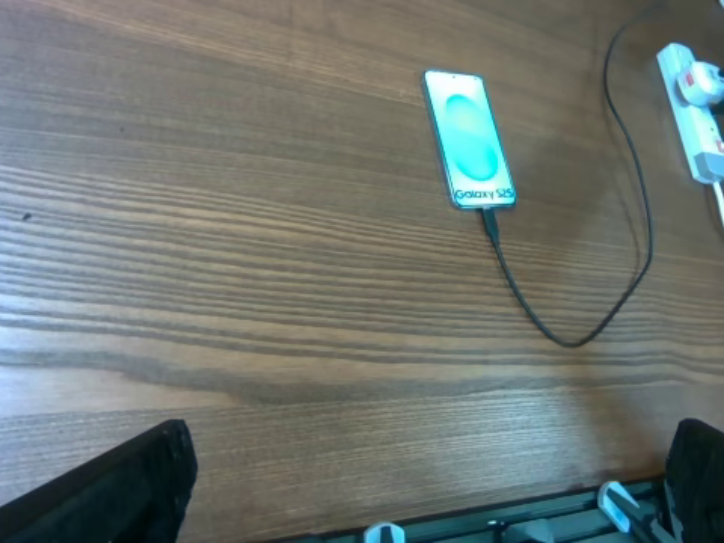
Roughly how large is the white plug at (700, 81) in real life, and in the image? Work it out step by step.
True span ≈ 5.9 cm
Opposite edges: (688, 68), (718, 102)
Span in pixels = √((718 - 688)² + (102 - 68)²) = 45 px
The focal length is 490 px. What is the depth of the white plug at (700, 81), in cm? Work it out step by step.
Distance from the camera = focal length × true span / span in pixels = 490 × 5.9 / 45 = 64.2 cm
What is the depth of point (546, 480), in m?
0.405
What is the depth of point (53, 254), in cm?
29.7
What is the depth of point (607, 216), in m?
0.536
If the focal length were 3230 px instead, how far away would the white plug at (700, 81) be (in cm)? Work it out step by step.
Distance from the camera = focal length × true span / span in pixels = 3230 × 5.9 / 45 = 423.5 cm
